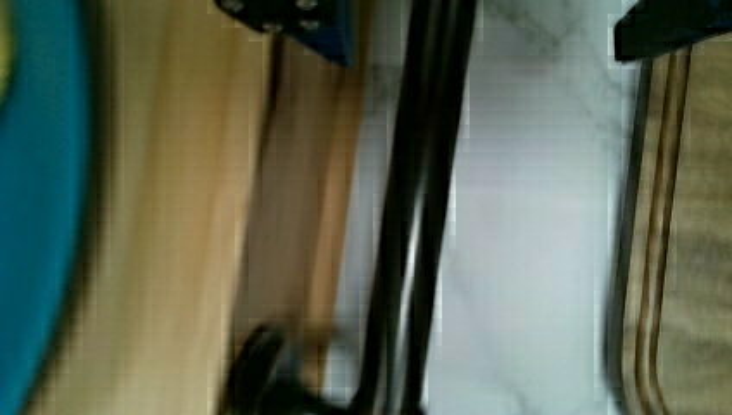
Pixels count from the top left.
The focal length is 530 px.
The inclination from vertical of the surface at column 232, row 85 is 87°.
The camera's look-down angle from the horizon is 80°.
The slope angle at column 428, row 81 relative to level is 2°.
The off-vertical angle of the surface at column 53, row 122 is 68°.
